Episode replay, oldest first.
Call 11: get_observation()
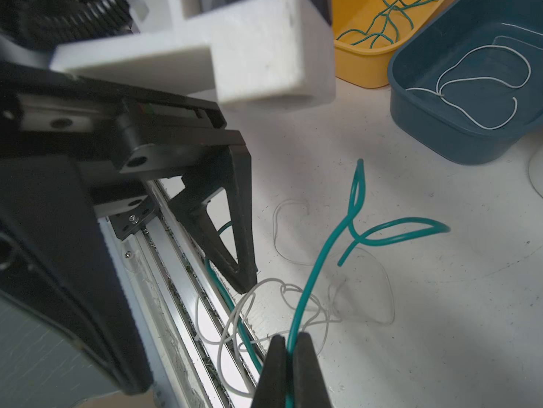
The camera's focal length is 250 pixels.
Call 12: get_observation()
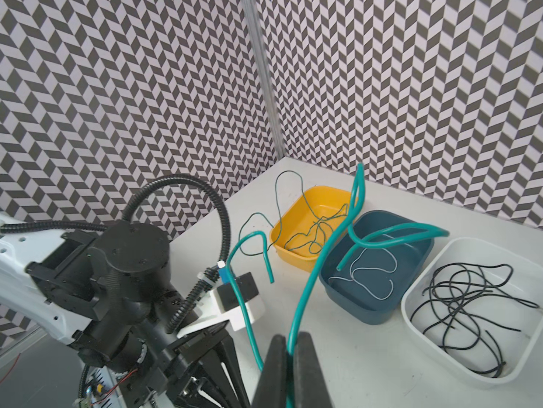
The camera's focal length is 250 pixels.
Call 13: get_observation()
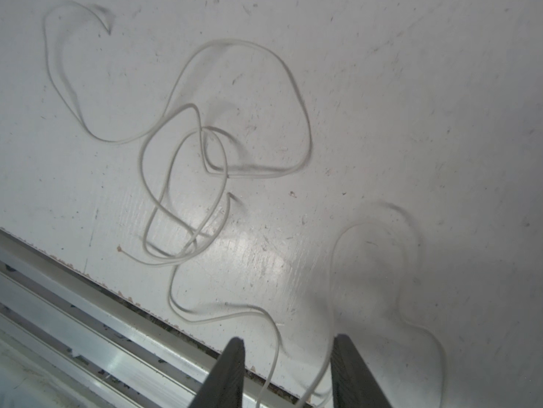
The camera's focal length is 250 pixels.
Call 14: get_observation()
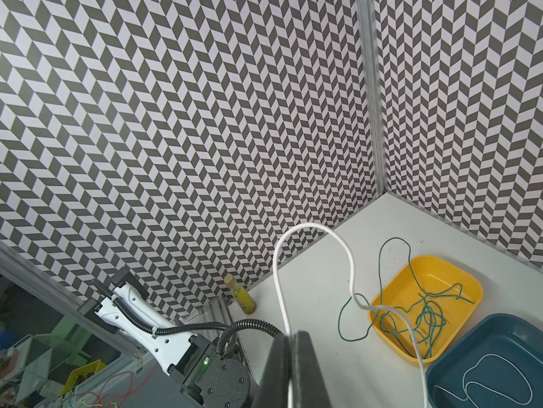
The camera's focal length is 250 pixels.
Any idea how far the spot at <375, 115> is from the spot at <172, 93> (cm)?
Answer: 61.4
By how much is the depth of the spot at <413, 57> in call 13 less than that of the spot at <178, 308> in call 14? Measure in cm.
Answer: 68.4
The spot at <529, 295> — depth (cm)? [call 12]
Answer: 40.9
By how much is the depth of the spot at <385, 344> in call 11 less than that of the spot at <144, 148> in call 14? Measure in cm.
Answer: 35.0
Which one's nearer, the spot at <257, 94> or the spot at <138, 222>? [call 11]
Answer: spot at <257, 94>
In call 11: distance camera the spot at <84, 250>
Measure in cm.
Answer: 7.3
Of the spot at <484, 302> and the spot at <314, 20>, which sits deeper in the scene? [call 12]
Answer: spot at <314, 20>
